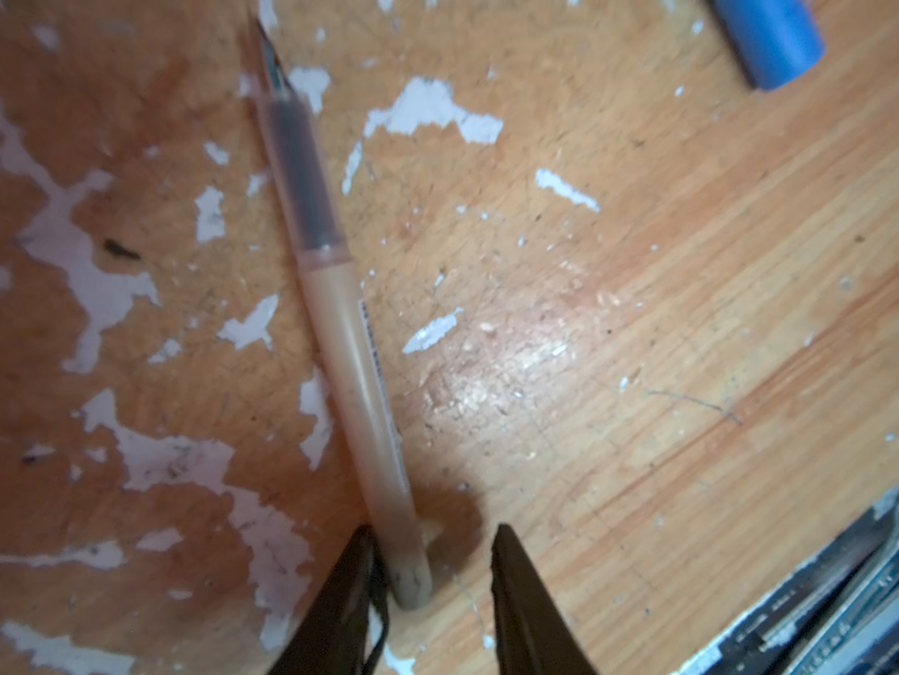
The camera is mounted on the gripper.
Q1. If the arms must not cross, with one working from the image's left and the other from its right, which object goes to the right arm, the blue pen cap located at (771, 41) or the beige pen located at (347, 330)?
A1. The blue pen cap

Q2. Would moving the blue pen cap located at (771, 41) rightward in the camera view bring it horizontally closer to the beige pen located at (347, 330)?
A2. No

